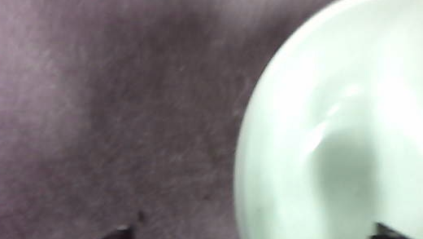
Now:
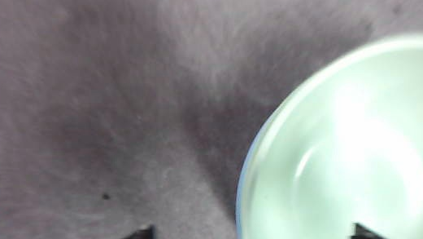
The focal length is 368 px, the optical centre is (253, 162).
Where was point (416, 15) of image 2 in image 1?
out of view
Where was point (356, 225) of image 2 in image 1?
on the gripper
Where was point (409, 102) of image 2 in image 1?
out of view
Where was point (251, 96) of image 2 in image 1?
out of view
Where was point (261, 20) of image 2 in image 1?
out of view
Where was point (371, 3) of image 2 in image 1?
out of view
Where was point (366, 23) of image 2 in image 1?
out of view
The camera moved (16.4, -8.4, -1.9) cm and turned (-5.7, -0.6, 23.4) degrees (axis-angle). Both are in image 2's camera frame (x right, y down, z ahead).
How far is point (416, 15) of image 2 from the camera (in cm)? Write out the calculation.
Same point in image 1: out of view, so can't triangulate
Depth ~ 25.2 cm
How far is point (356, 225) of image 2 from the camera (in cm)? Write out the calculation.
Same point in image 1: it moves with the camera, so can't triangulate
Depth ~ 14.1 cm
